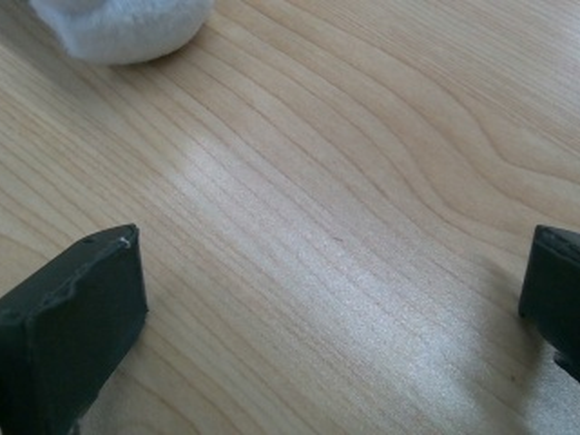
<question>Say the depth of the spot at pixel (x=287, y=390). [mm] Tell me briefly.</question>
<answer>The distance between the lens and the spot at pixel (x=287, y=390) is 90 mm.</answer>
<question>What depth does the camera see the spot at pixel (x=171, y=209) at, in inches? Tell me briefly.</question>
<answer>From where the picture was taken, the spot at pixel (x=171, y=209) is about 4.4 in away.</answer>
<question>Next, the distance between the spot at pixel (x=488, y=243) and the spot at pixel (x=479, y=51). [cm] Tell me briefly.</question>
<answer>The spot at pixel (x=488, y=243) and the spot at pixel (x=479, y=51) are 7.4 cm apart.</answer>
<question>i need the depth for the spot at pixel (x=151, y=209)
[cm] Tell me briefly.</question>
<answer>The range from the camera to the spot at pixel (x=151, y=209) is 11.2 cm.</answer>
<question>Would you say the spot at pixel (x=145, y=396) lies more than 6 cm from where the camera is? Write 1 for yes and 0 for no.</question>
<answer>1</answer>
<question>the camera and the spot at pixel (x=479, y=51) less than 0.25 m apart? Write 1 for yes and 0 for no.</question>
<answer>1</answer>
